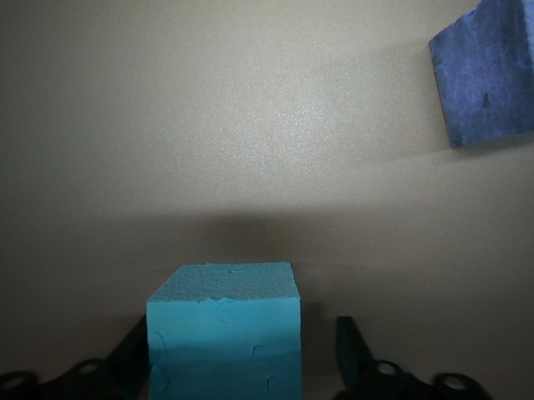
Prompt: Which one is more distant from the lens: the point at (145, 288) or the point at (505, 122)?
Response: point at (145, 288)

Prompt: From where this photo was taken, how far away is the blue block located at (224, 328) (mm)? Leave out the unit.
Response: 119

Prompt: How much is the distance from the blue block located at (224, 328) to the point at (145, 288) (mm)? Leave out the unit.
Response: 76

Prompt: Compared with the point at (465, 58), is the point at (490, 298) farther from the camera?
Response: Yes

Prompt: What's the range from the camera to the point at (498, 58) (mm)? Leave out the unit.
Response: 132

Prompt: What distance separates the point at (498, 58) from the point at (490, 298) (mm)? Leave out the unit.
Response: 128

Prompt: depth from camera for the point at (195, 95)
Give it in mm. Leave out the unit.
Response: 170

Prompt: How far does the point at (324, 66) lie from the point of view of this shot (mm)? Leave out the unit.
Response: 171

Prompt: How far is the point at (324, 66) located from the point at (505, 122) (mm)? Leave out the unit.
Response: 88

